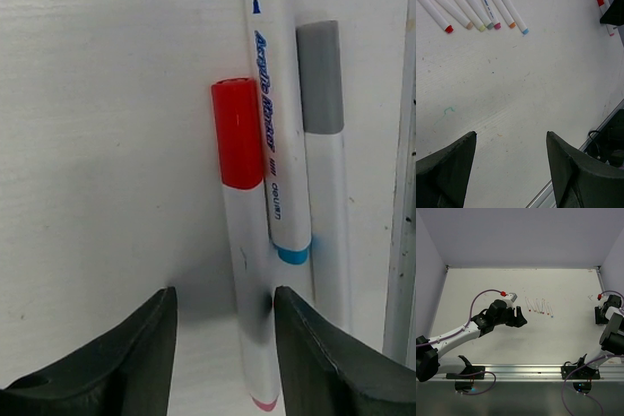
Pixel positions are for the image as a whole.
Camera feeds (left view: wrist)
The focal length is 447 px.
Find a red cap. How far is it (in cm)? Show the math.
Location: (235, 132)
Opposite edges: (232, 79), (244, 189)
Size in the image = sqrt((244 - 232)**2 + (189 - 79)**2) = 111 px
Physical size ~ 3.2 cm
Depth = focal length * physical size / size in the image = 447 * 3.2 / 111 = 12.9 cm
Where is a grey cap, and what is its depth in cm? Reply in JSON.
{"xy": [320, 93], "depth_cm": 12.9}
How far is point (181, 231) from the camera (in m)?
0.143
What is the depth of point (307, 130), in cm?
13.5
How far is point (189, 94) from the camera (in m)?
0.127
